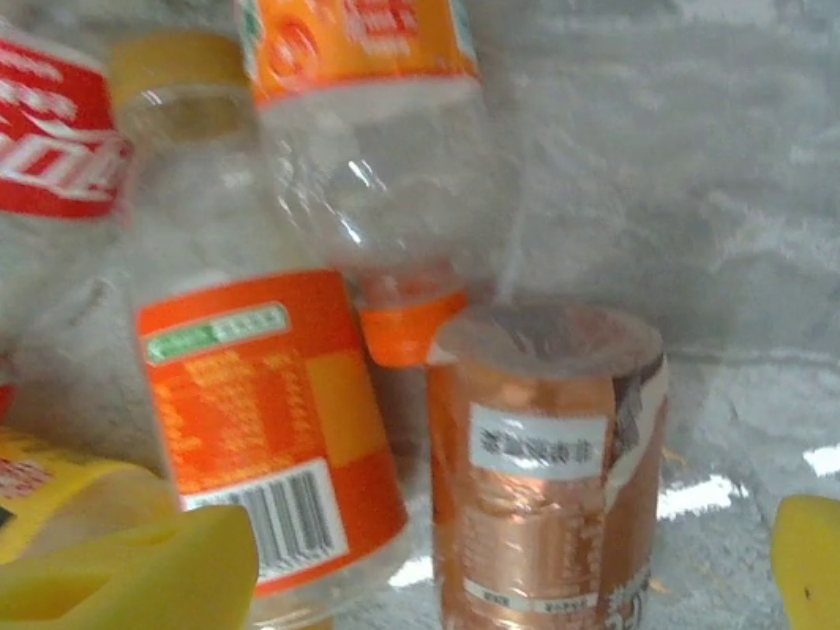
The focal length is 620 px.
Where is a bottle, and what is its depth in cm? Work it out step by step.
Location: (247, 332)
Edge pixels: (161, 32), (322, 618)
Span in pixels = √((322 - 161)² + (618 - 32)²) = 608 px
Real span ≈ 15.9 cm
Distance from the camera = focal length · real span / span in pixels = 620 · 15.9 / 608 = 16.2 cm
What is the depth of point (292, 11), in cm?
13.5
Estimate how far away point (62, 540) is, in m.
0.178
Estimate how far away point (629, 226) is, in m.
0.179
